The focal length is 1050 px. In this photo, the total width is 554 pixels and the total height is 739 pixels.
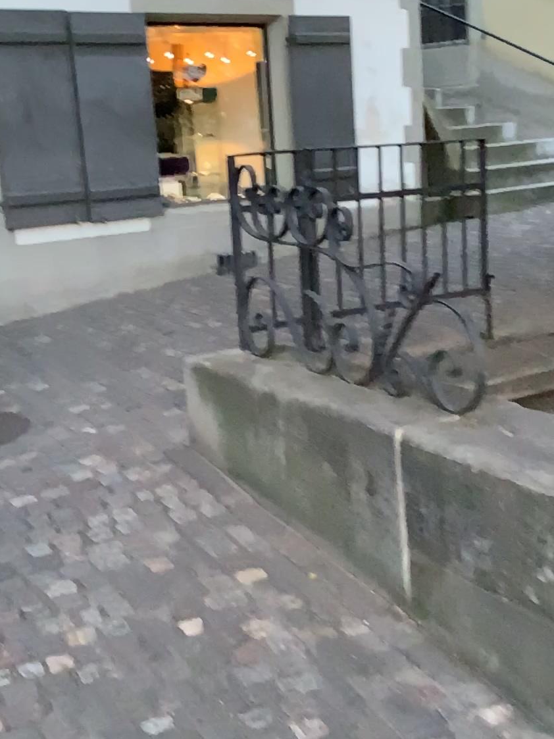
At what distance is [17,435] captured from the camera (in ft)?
15.3

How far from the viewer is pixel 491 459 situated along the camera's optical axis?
264 centimetres

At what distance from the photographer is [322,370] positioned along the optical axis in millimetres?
3811

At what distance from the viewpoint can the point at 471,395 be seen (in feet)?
10.7

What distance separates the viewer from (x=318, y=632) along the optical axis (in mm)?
2974

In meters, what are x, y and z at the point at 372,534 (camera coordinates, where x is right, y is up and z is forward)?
(0.28, -0.49, 3.14)

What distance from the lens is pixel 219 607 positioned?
3115 mm

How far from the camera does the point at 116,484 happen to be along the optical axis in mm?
4077

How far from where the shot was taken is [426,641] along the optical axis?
292 cm

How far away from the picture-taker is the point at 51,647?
293 cm
